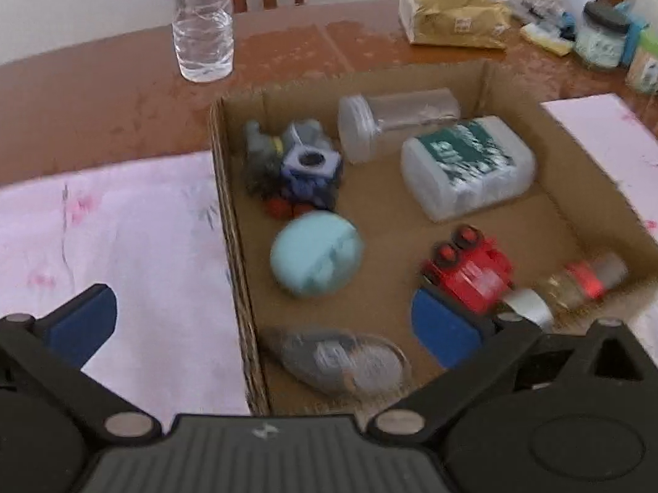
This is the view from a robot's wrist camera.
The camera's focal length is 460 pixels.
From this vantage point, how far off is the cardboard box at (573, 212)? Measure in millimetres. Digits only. 284
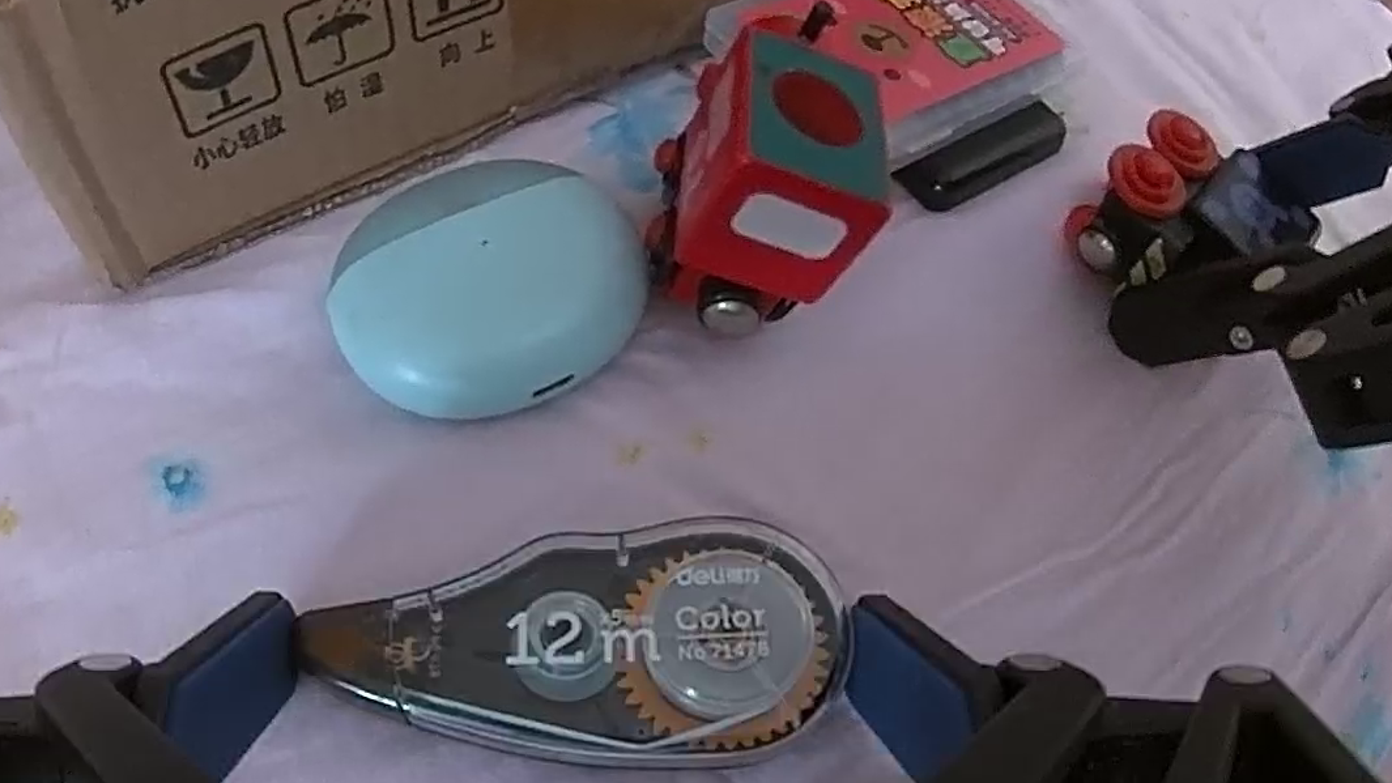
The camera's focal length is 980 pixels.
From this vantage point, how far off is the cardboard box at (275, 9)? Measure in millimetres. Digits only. 157
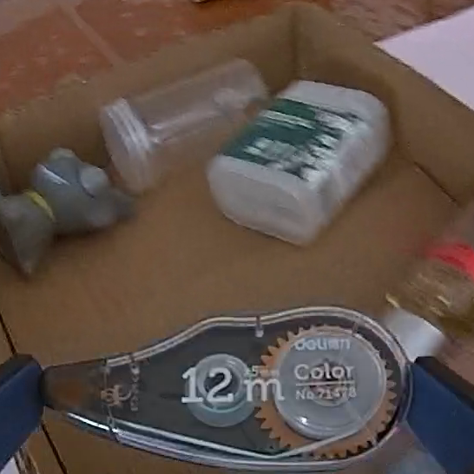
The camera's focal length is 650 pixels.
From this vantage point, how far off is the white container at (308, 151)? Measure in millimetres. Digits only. 311
